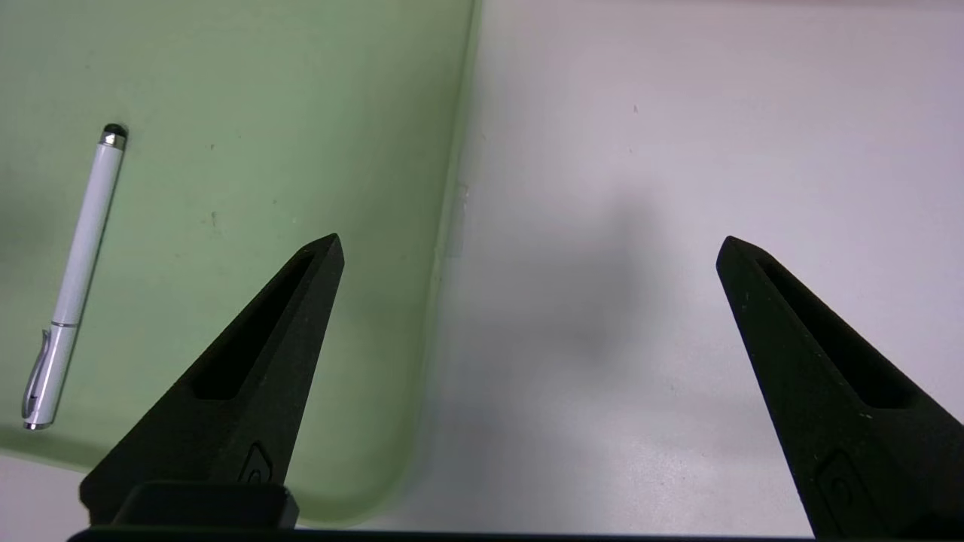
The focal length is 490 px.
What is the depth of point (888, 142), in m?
0.185
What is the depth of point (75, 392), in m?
0.219
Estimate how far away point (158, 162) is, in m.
0.223
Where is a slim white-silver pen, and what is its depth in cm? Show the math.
Location: (45, 385)
Edges: (33, 429), (115, 124)
Size in the image = sqrt((115 - 33)^2 + (429 - 124)^2) = 316 px
Actual size ≈ 14.0 cm
Distance = focal length * actual size / size in the image = 490 * 14.0 / 316 = 21.7 cm
